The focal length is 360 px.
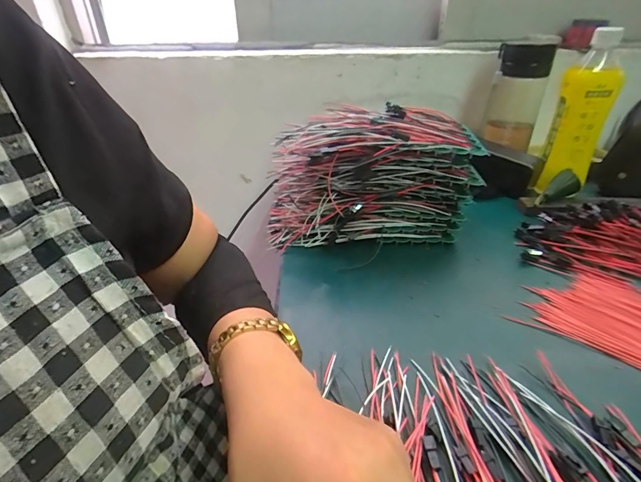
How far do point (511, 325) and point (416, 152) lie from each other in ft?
0.634

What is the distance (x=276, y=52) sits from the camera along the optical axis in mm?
613

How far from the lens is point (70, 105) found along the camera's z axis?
16.6 centimetres

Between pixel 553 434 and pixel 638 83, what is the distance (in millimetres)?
550

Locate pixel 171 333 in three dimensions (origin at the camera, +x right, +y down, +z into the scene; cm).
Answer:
(-6.1, 3.8, 14.8)

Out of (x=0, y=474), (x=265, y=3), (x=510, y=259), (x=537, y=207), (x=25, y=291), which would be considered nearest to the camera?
(x=0, y=474)

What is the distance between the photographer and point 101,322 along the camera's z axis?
0.436 ft

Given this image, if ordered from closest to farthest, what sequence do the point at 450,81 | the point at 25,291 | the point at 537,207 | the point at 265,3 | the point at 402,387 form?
the point at 25,291, the point at 402,387, the point at 537,207, the point at 450,81, the point at 265,3

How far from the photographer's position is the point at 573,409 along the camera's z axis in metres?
0.240

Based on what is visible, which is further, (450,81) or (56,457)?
(450,81)

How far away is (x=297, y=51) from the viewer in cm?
61.3

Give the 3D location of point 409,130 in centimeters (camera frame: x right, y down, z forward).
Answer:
(9.6, -11.9, 38.6)

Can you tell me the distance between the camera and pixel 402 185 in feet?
1.336

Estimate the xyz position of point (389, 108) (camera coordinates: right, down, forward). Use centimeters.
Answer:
(8.5, -16.1, 43.7)

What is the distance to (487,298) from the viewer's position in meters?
0.346

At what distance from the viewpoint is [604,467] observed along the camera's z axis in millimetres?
206

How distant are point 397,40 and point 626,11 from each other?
33.8 cm

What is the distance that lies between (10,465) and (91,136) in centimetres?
13.4

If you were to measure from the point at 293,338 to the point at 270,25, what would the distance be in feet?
2.107

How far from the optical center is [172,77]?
62.0 centimetres

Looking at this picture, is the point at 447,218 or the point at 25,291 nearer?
the point at 25,291

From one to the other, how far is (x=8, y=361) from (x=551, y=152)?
2.029 feet

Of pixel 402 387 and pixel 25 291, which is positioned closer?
pixel 25 291
